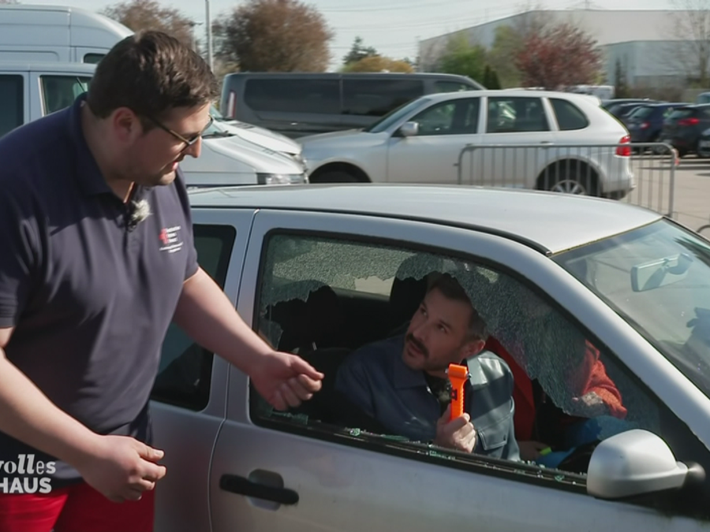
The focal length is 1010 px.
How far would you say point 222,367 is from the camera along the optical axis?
2.68 meters

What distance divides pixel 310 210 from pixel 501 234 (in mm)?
573

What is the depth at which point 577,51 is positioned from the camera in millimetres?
41027

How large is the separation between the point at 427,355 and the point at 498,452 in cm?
35

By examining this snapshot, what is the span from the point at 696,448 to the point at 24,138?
151 cm

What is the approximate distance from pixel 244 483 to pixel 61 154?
0.97 m

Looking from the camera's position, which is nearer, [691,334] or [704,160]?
[691,334]

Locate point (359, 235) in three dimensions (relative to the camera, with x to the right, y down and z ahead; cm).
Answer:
(1, -8, 264)

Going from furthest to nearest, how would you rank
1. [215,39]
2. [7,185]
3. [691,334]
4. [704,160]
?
[215,39] → [704,160] → [691,334] → [7,185]

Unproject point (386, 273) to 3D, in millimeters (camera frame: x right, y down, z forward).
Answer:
(87, 22, 2823)

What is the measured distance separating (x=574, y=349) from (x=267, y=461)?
817 mm

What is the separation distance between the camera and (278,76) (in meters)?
14.9

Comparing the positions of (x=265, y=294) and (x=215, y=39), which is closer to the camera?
(x=265, y=294)

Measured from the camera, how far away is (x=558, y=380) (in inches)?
98.8

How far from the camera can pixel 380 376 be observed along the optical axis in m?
2.76

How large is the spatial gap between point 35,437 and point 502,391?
1302 millimetres

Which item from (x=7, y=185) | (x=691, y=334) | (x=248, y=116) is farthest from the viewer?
(x=248, y=116)

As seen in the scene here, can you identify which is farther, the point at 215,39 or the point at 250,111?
the point at 215,39

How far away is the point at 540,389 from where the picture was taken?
2.72m

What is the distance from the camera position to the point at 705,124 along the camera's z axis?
2606 centimetres

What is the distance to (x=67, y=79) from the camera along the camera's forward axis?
28.6 ft

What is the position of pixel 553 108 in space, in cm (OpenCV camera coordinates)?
(247, -196, 1257)

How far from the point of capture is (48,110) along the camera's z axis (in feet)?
28.5
